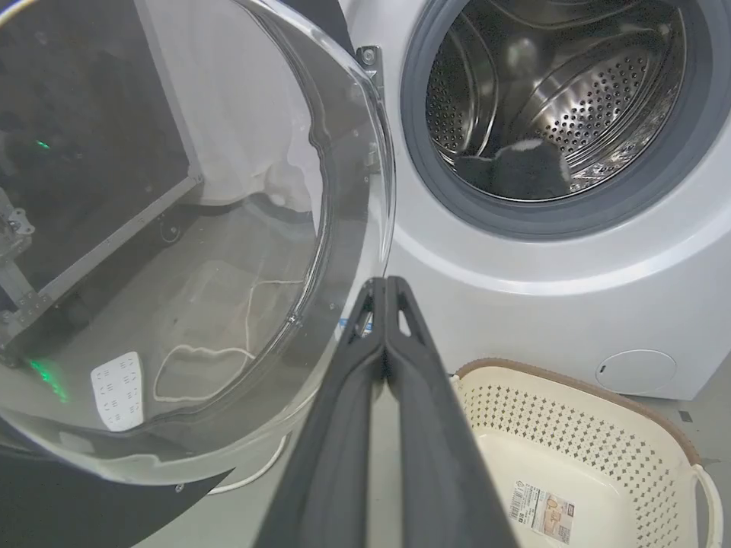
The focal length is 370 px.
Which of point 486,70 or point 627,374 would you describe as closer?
point 627,374

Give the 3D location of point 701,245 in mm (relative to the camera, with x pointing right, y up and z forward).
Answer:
(402, 34, 408)

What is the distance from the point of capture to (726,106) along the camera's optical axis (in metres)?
0.331

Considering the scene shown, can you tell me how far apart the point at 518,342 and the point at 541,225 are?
0.670 ft

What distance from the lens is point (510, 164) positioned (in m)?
0.555

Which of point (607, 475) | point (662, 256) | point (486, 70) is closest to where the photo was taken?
point (662, 256)

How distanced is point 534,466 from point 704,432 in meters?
0.298

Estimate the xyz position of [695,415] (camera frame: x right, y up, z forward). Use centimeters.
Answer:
(55.5, -24.1, 57.7)

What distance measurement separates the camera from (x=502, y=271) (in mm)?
520

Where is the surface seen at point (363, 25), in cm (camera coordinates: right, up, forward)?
(-0.3, 26.2, 38.0)

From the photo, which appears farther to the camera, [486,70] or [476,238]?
[486,70]

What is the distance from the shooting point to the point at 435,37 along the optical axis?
364 mm

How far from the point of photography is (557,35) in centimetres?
61.6

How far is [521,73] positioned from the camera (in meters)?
0.680

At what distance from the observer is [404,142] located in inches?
17.49

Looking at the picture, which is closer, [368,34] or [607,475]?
[368,34]

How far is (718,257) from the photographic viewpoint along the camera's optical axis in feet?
1.341

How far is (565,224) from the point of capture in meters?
0.456

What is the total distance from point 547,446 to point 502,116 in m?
0.615

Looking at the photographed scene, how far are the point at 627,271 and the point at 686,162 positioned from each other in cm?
15.0

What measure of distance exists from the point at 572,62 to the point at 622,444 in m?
0.641

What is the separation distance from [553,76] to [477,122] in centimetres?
16.2

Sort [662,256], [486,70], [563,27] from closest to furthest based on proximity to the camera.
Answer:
[662,256] → [563,27] → [486,70]
